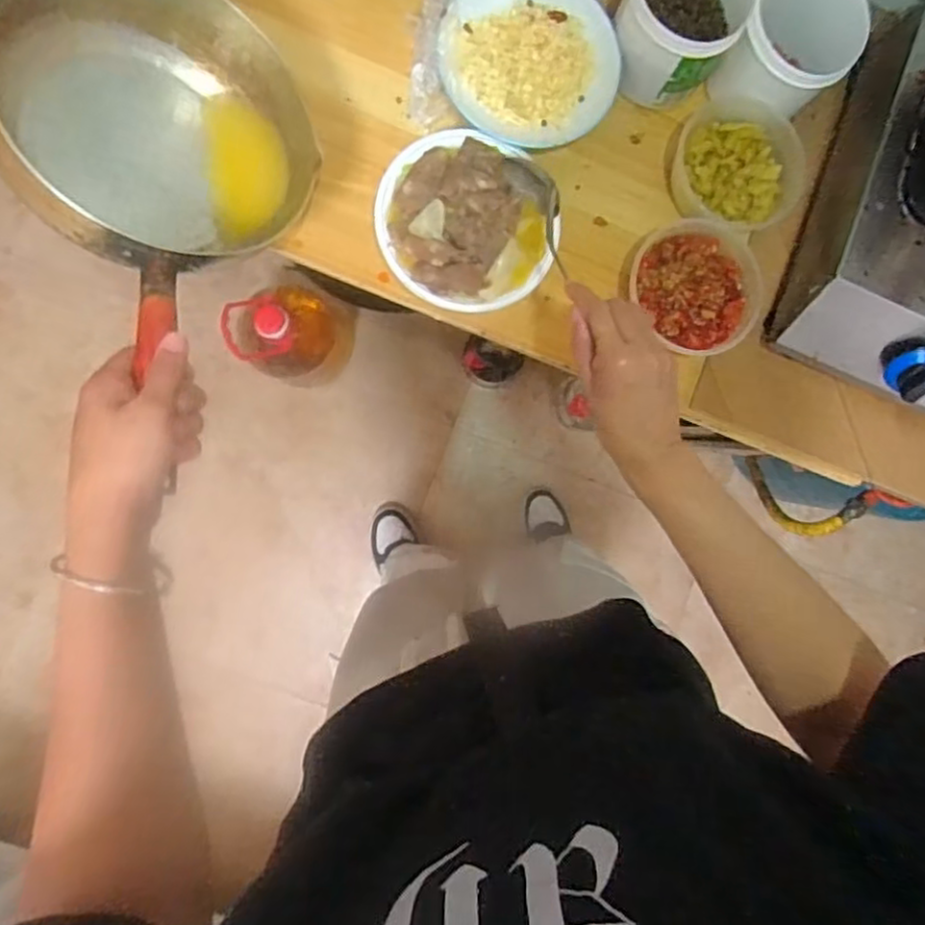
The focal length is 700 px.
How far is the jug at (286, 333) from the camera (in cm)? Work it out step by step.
Endpoints: (219, 331), (353, 331)
Real span ≈ 22.7 cm
Apparent span = 353 − 219 = 134 px
Depth = focal length × real span / apparent span = 700 × 22.7 / 134 = 118.6 cm
